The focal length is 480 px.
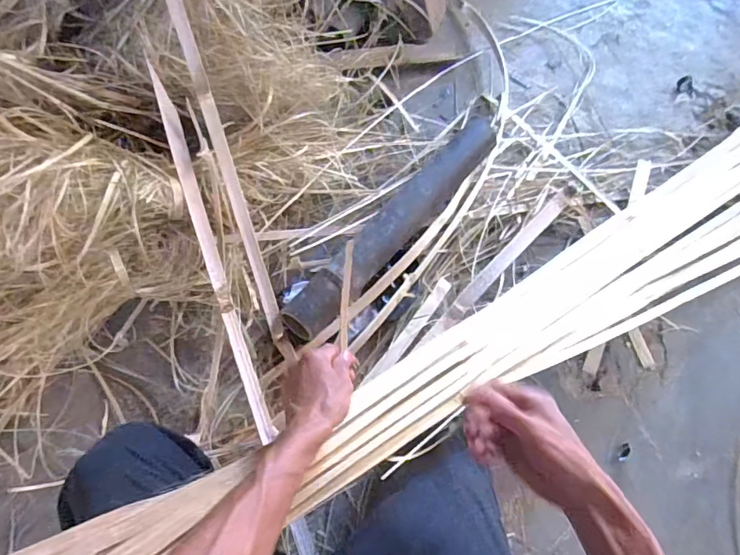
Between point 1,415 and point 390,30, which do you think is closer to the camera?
point 1,415

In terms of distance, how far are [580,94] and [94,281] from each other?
38.61 inches

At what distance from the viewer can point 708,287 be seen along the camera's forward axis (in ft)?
2.62

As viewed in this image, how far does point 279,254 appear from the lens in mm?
785

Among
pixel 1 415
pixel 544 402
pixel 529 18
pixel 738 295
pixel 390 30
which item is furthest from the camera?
pixel 529 18

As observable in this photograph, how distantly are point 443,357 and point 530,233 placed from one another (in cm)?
36.8

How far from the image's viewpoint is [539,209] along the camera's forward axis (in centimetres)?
85.1

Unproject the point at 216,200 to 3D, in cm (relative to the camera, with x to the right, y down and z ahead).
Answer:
(-22.3, -11.3, 69.7)

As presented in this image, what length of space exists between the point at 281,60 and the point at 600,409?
2.376 feet

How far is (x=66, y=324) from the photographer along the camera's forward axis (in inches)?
26.26

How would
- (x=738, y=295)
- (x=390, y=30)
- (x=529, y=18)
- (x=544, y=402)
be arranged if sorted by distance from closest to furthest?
(x=544, y=402) < (x=738, y=295) < (x=390, y=30) < (x=529, y=18)

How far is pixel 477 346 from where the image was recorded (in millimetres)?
590

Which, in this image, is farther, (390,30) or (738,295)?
(390,30)

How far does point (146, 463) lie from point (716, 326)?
0.86 metres

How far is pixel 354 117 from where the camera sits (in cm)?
90.8

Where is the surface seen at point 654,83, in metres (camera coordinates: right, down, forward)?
(0.613, -0.418, 1.028)

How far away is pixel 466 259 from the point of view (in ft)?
2.69

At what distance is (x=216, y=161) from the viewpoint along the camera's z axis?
68.7 cm

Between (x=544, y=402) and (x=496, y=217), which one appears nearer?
(x=544, y=402)

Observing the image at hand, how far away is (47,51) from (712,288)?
108.2cm

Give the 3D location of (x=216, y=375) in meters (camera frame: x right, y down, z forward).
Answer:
(-0.224, 0.143, 0.699)

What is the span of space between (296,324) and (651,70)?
96.0 centimetres

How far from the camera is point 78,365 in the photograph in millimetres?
726
